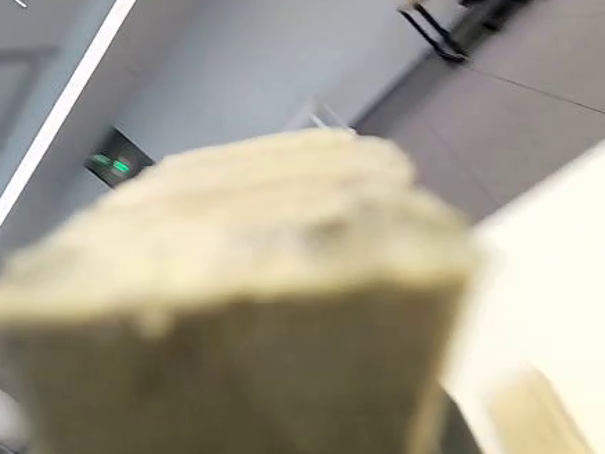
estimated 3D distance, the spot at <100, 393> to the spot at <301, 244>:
0.03 meters
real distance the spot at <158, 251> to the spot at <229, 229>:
0.01 meters
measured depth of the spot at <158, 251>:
0.05 meters
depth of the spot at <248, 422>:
0.05 meters
